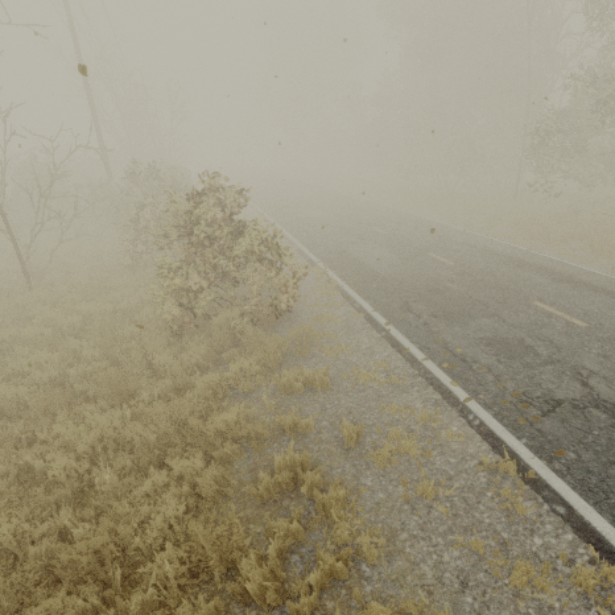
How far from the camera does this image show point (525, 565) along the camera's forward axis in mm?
3912

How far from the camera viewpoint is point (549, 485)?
473cm

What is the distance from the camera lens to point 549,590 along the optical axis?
3.71 metres

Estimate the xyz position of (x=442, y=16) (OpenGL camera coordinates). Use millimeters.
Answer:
(8320, 17694, -25578)

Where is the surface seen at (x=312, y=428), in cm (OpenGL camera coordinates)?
(9, -174, -605)

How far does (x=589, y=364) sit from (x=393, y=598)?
17.5ft

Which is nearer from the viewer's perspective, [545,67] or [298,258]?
[298,258]

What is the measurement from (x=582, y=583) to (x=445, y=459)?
6.53 ft

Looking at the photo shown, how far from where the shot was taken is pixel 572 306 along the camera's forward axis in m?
9.20

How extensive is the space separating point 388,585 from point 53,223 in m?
25.5

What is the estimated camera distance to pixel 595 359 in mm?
7007

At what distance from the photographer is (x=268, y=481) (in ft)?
16.6

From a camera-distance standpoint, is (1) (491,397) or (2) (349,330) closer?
(1) (491,397)

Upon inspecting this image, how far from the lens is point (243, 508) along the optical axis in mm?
5090

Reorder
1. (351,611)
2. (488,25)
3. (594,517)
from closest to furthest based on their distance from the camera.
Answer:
(351,611) < (594,517) < (488,25)

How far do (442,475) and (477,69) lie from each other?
26.5 metres

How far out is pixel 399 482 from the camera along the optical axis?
17.0 feet

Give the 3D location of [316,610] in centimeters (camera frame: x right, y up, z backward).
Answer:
(9, -281, -384)

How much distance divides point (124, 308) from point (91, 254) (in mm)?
6418

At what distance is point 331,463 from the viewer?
5579 millimetres

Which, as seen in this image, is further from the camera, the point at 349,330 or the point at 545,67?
the point at 545,67

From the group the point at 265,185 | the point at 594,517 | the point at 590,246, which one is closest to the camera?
the point at 594,517
